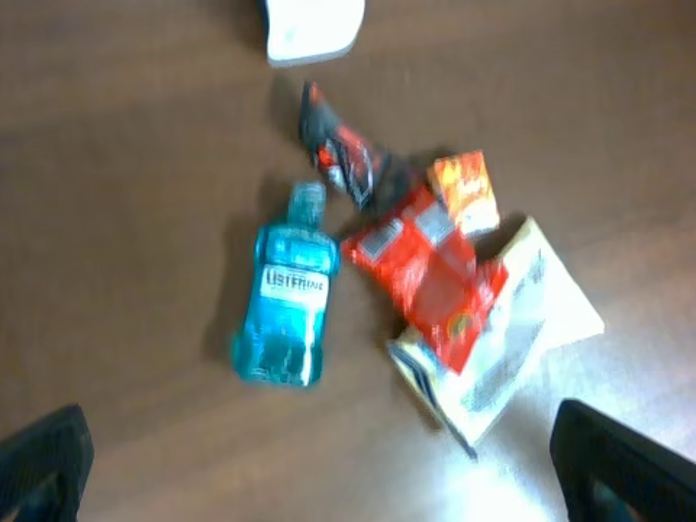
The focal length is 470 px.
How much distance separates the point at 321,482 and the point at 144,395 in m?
0.18

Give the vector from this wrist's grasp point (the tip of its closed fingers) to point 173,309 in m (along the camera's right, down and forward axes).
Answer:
(-0.146, 0.008, 0.306)

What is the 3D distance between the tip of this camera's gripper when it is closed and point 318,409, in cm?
35.6

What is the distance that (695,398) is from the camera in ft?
1.91

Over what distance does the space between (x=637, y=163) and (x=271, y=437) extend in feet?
1.73

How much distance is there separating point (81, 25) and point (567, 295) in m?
0.52

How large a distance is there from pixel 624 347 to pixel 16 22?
0.69 m

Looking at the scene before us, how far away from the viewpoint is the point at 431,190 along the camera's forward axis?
0.48 m

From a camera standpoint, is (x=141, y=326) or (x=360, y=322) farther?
(x=360, y=322)

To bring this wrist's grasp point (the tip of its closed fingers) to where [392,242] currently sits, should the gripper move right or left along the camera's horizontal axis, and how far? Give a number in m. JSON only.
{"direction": "right", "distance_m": 0.046}

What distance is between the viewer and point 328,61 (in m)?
0.47

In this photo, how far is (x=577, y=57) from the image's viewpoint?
0.57 metres

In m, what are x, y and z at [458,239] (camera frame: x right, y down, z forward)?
(0.102, -0.019, 0.442)

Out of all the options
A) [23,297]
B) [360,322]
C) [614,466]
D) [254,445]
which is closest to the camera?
[614,466]

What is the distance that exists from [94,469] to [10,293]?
158 mm

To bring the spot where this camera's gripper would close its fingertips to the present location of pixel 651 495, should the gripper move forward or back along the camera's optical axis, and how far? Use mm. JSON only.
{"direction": "back", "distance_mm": 25}

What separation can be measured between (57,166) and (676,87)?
2.342 feet

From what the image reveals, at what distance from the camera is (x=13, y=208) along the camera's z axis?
0.37 meters

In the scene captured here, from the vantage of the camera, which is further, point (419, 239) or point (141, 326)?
point (419, 239)

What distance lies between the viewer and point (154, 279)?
15.67 inches

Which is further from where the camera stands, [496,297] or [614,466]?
[496,297]

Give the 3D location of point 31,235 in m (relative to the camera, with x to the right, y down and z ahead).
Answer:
(-0.260, -0.021, 0.370)

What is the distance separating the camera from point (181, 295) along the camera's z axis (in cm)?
40.5

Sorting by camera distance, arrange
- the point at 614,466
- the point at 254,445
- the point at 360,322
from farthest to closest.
the point at 360,322
the point at 254,445
the point at 614,466

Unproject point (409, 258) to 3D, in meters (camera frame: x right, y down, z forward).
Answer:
(0.056, -0.002, 0.437)

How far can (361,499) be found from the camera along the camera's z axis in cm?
44.1

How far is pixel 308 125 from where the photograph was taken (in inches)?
16.56
